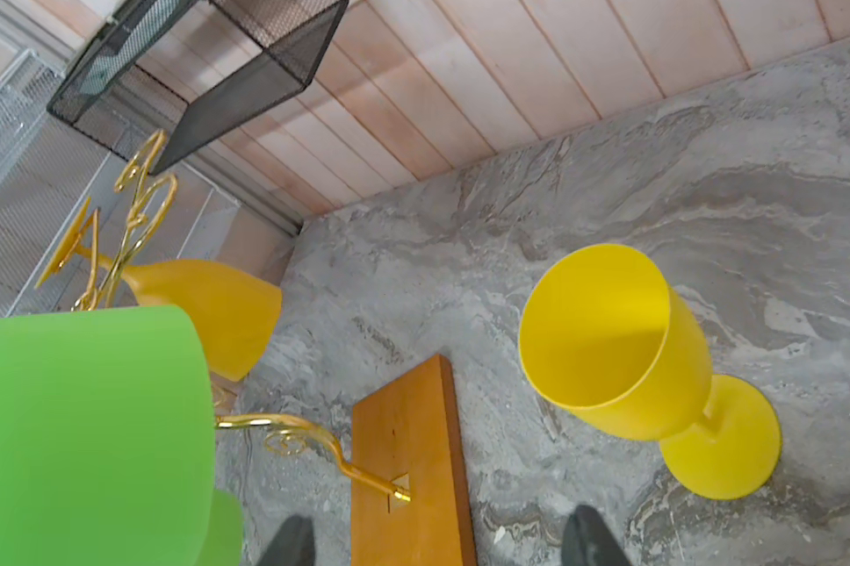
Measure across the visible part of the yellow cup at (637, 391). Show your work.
Actual size ≈ 6.7 cm
Endpoints: (595, 426), (703, 337)
Size in the image = √((703 − 595)² + (426 − 337)²) = 140 px
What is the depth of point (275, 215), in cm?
96.3
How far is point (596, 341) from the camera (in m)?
0.346
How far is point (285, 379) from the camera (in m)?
0.781
